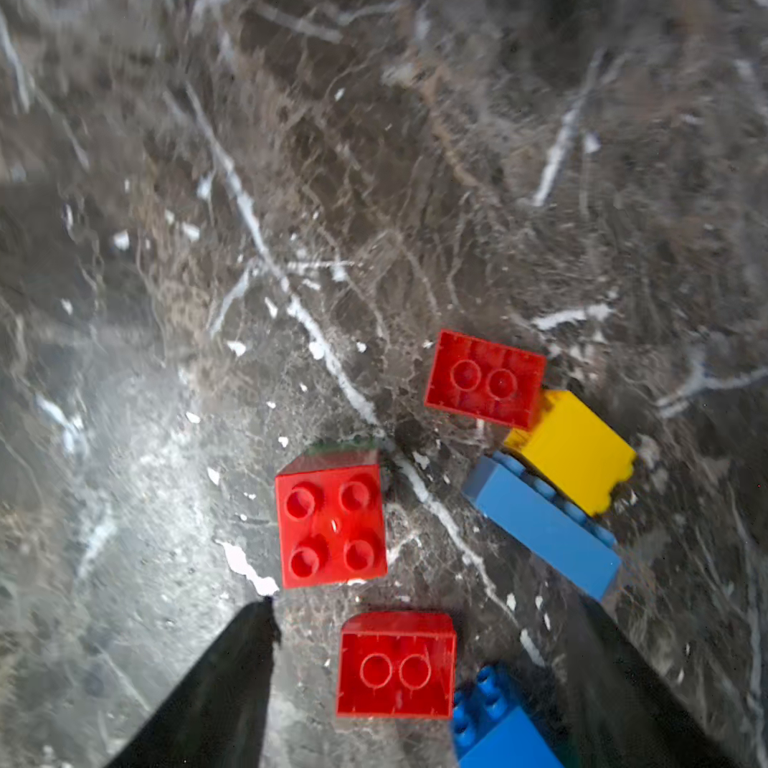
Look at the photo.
To measure how far the yellow brick located at x=573, y=449 is from the gripper, holding the tape's zero end at the yellow brick located at x=573, y=449, which way would the tape run as seen from the camera, left or right? Left.
A point further along the ray from the yellow brick located at x=573, y=449 past the red lego brick located at x=396, y=676 lies on which side of the red lego brick located at x=396, y=676, right or left? Left.
